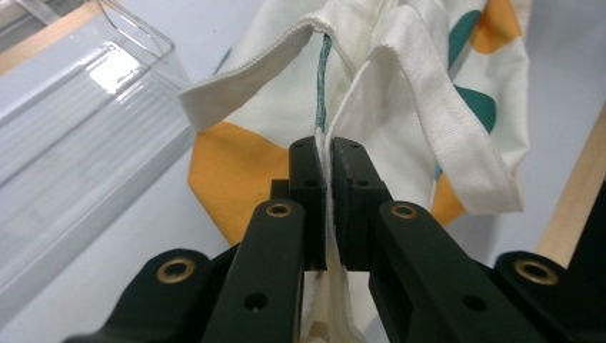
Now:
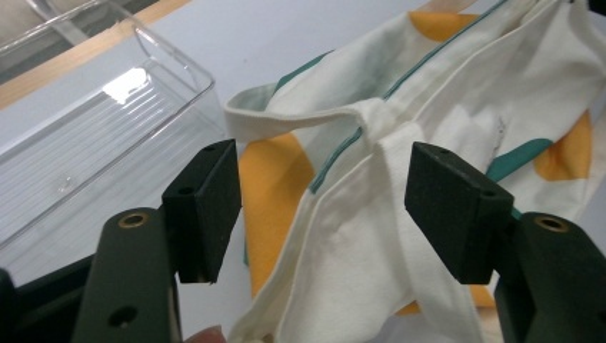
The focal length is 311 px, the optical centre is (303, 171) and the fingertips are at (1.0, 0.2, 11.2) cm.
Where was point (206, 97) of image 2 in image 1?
[167, 61]
